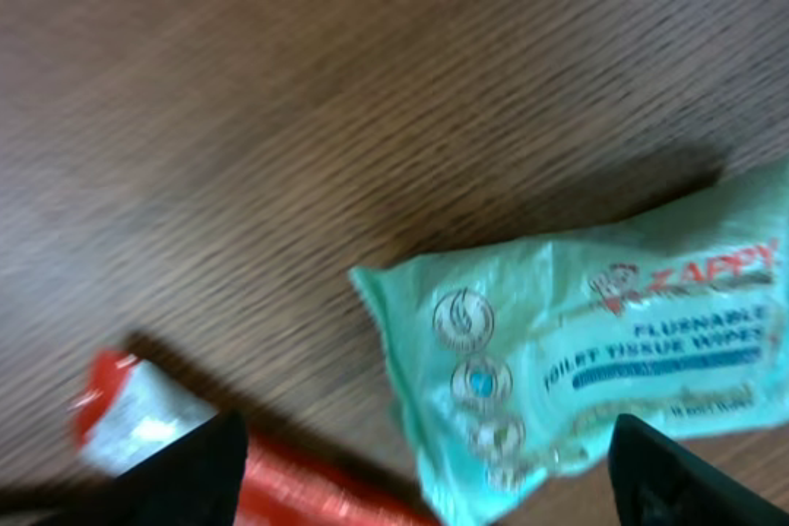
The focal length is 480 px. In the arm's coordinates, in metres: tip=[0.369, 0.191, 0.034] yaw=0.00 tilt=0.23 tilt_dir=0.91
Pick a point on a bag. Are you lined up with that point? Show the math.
Bag: pixel (642, 316)
Where the gripper would land: (415, 383)
Offset right in the image ≈ 0.055 m
Offset up in the image ≈ 0.016 m
Image right, in the arm's axes = (cos(yaw), sin(yaw)) = (cos(0.00), sin(0.00)) = (1.000, 0.000)
Image up, in the arm's axes = (-sin(yaw), cos(yaw)) = (0.000, 1.000)
Move = offset right × image right + offset up × image up = 0.055 × (1.000, 0.000) + 0.016 × (0.000, 1.000) = (0.055, 0.016) m
Target = tip + move = (0.369, 0.191) + (0.055, 0.016) = (0.424, 0.207) m
Distance to move = √(0.055² + 0.016²) = 0.057 m
Lined up (within 0.02 m)? 0.057 ≥ 0.02, so no
